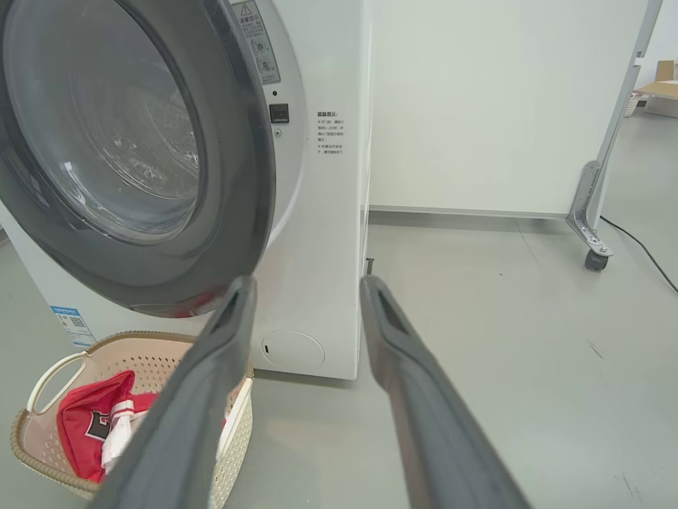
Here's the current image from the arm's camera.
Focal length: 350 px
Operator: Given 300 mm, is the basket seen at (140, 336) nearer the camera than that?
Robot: No.
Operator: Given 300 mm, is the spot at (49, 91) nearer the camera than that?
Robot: No.
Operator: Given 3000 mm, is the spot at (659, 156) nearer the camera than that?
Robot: Yes.
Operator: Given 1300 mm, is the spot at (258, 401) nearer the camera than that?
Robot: Yes.
